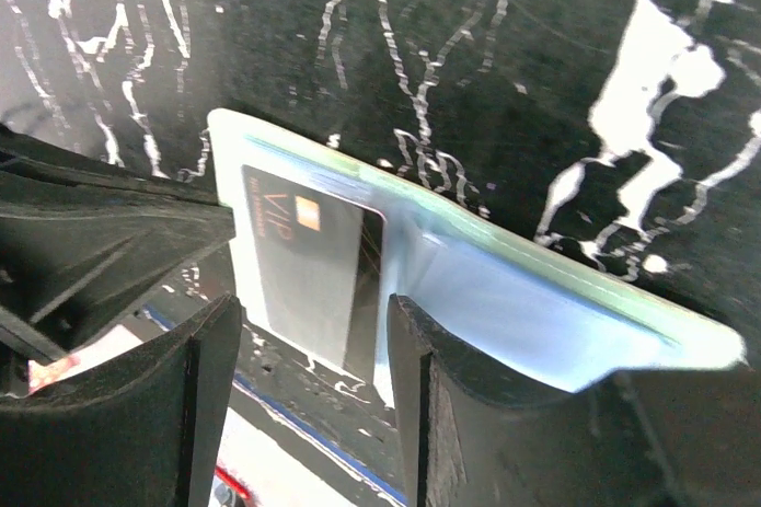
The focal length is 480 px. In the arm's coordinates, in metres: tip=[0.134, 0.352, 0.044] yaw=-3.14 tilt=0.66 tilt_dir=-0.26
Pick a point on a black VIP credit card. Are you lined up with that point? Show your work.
Black VIP credit card: at (316, 233)
Going straight down, the gripper lands at: (354, 263)
Gap right in the picture ≈ -0.015 m
Gap up in the picture ≈ 0.007 m
Picture right, in the arm's axes = (cos(yaw), sin(yaw)) = (cos(-3.14), sin(-3.14)) = (-1.000, -0.002)
Picture up, in the arm's axes = (-sin(yaw), cos(yaw)) = (0.002, -1.000)
Move = gap right · picture right + gap up · picture up = -0.015 · (-1.000, -0.002) + 0.007 · (0.002, -1.000) = (0.015, -0.007) m
Goal = tip + move = (0.134, 0.352) + (0.015, -0.007) = (0.149, 0.345) m
Distance to move = √(0.015² + (-0.007)²) = 0.017 m
Lined up (within 0.02 m)? 0.017 < 0.02, so yes
